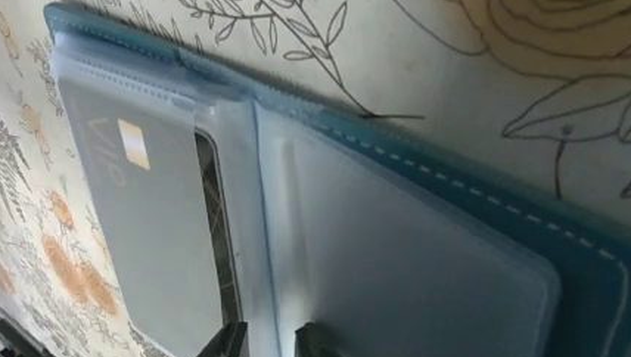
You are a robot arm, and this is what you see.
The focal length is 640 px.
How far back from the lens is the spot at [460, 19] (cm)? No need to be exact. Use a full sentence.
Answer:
From the viewpoint of this photo, the spot at [460, 19] is 9cm away.
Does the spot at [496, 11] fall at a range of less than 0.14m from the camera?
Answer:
yes
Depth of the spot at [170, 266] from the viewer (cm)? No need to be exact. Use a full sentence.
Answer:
The spot at [170, 266] sits 16cm from the camera.
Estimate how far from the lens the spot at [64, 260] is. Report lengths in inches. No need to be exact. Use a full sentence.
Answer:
The estimated depth of the spot at [64, 260] from the camera is 12in.
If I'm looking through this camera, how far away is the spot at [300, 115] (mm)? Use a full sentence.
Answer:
In camera coordinates, the spot at [300, 115] has a depth of 118mm.
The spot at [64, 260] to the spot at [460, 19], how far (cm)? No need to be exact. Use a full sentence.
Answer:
The distance separating the spot at [64, 260] and the spot at [460, 19] is roughly 26cm.
